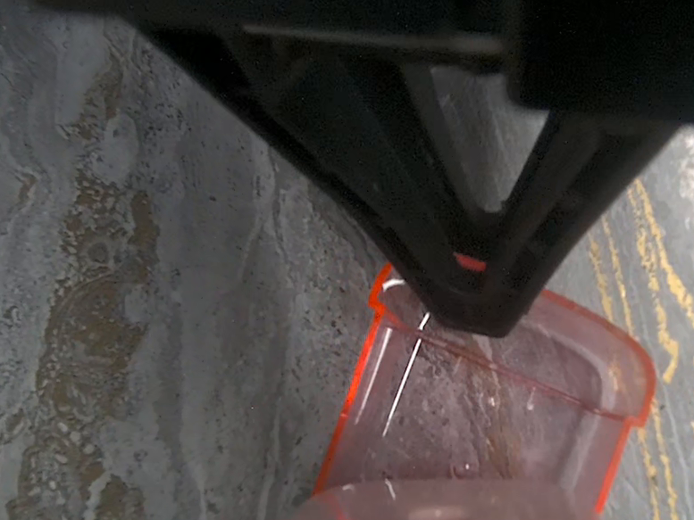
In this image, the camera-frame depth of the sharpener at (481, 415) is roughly 0.13m.
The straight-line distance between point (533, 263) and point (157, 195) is 0.10m.
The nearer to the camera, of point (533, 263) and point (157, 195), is point (533, 263).
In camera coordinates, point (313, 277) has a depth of 0.15m.
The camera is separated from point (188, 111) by 0.16m.
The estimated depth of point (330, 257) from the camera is 0.15m.
